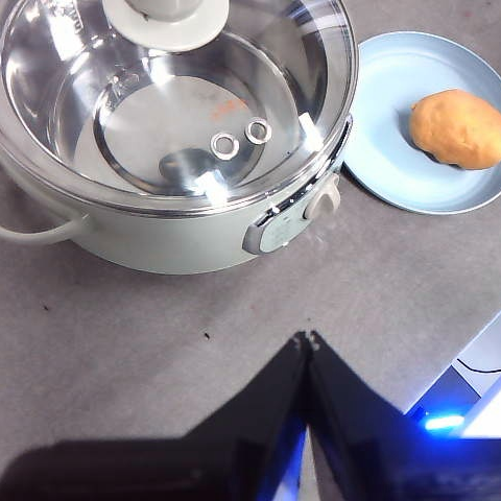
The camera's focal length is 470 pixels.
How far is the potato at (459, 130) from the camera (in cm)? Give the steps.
True size ~ 6.9 cm
Edge pixels: (459, 90), (459, 165)
Size in the image = 165 - 90 = 75 px
Depth = focal length * true size / size in the image = 470 * 6.9 / 75 = 43.2 cm
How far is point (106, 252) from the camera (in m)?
0.337
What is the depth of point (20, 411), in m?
0.346
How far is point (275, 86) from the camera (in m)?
0.394
